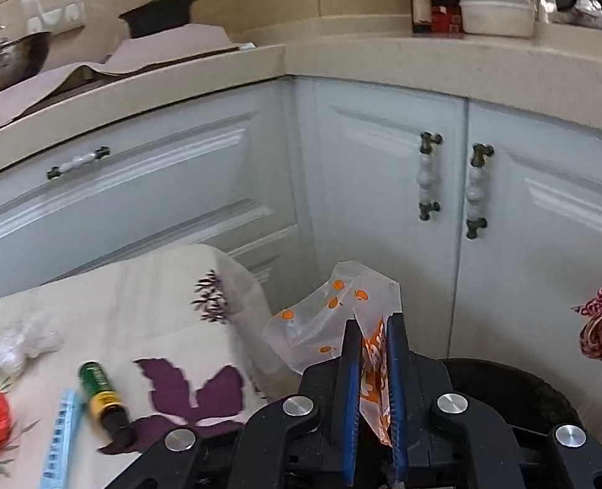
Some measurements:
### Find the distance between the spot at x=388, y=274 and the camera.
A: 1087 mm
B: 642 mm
B

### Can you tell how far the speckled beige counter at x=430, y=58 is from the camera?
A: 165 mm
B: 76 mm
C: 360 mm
C

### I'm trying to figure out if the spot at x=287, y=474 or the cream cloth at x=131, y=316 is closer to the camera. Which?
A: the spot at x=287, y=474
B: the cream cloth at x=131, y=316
A

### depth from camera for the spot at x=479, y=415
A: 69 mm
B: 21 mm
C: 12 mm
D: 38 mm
A

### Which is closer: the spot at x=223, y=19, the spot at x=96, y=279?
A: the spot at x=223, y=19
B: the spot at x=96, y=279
B

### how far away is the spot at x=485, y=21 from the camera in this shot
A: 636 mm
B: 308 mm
A

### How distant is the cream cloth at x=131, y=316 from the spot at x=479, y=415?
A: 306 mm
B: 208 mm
A

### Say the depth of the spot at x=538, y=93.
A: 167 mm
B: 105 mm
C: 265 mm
C

